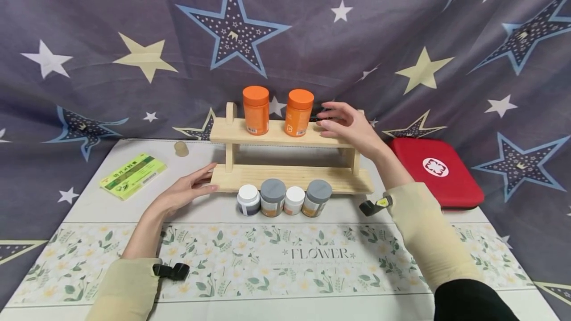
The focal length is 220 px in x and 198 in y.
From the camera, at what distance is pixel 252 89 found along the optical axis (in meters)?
0.423

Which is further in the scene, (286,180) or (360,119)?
(286,180)

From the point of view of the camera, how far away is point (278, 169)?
54.6 centimetres

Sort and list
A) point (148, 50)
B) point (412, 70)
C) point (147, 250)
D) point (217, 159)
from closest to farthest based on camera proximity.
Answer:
point (147, 250)
point (148, 50)
point (412, 70)
point (217, 159)

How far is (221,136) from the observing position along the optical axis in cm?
48.2

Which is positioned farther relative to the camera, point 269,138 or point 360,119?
point 269,138

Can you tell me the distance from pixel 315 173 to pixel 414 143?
0.318m

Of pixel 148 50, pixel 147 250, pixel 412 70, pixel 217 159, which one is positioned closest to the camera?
pixel 147 250

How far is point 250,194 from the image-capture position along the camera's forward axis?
1.479 feet

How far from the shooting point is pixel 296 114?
1.466 ft

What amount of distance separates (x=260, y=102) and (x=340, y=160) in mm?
317

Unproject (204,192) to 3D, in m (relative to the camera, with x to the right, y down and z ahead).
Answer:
(-0.187, 0.077, 0.465)

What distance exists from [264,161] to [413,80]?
1.421 ft

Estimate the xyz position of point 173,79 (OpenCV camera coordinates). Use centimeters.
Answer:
(-27.4, -20.9, 50.0)

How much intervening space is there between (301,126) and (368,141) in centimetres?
14.7

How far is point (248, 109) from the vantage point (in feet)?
1.445

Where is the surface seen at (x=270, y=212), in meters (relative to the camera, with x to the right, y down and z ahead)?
(-0.046, 0.132, 0.489)

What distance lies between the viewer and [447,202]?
1.645 feet

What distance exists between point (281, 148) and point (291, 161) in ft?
0.246

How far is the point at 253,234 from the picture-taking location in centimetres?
47.5

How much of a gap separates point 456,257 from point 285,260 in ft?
0.963

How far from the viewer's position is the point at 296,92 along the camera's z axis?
0.431m
